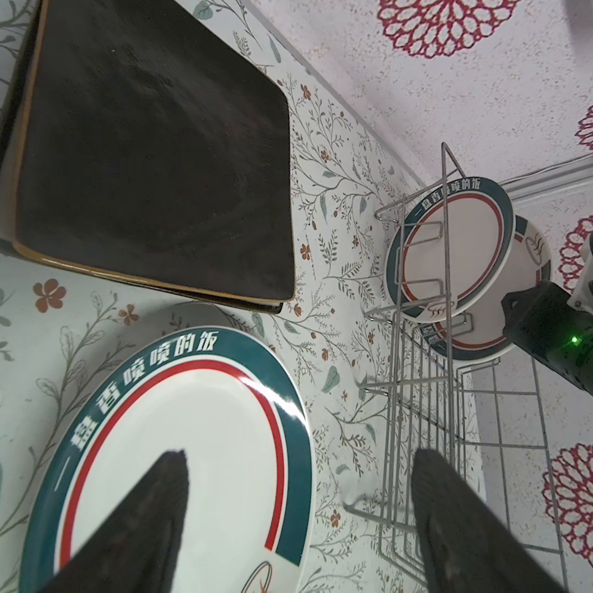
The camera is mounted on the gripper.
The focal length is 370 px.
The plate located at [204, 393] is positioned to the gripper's left.
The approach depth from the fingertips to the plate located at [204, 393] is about 13.5 centimetres.
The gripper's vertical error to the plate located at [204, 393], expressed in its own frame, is 11.1 centimetres down.
